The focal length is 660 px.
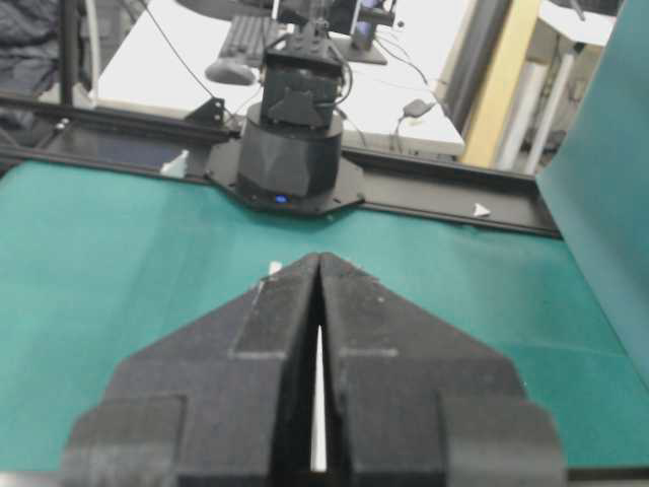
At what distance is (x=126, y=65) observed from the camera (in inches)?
47.66

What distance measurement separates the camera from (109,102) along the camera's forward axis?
3.493ft

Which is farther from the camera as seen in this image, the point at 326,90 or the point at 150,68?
the point at 150,68

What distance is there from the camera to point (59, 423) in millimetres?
463

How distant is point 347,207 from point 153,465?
0.755 m

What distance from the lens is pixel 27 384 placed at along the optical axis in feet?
1.600

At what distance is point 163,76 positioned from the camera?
119.3 cm

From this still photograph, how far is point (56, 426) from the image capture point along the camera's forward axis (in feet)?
1.510

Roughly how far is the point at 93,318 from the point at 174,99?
2.078ft

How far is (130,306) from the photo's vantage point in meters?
0.584

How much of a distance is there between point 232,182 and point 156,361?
28.52 inches

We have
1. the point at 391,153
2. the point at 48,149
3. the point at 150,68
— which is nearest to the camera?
the point at 48,149

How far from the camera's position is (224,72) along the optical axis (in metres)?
1.199

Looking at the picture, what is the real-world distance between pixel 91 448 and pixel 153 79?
3.893 feet

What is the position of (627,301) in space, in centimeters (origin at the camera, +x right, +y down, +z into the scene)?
(32.0, 5.1, 68.5)

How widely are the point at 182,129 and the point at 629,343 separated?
2.053ft

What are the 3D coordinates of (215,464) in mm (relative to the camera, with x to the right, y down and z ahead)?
(-10, 21, 66)

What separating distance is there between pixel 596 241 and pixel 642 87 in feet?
0.583

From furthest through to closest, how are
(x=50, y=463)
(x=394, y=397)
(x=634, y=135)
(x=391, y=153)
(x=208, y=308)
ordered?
(x=391, y=153)
(x=634, y=135)
(x=208, y=308)
(x=50, y=463)
(x=394, y=397)

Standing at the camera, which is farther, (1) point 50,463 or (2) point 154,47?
(2) point 154,47

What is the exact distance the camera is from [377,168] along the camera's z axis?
0.960 metres

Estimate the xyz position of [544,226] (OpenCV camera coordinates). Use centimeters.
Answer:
(30.6, -3.6, 89.9)

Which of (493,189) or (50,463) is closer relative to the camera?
(50,463)
